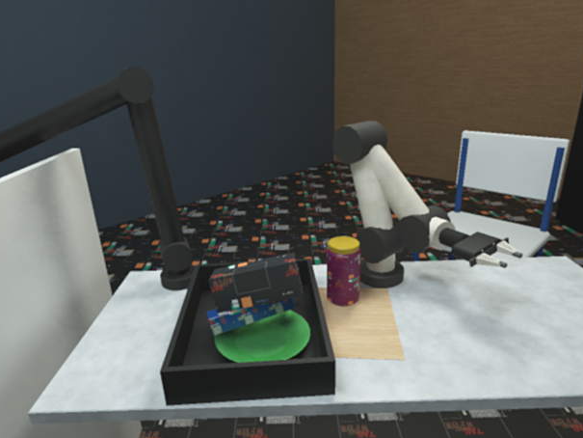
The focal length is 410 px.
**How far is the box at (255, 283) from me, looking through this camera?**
86.1 centimetres

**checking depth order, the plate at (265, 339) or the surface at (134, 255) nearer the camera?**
the plate at (265, 339)

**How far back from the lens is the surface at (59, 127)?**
94.0 centimetres

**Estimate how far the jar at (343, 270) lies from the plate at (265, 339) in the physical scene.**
23.6 centimetres

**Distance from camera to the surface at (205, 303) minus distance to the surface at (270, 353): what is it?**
19.1 centimetres

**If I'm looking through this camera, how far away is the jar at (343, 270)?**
95.6 centimetres

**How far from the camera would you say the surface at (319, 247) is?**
281.0 centimetres

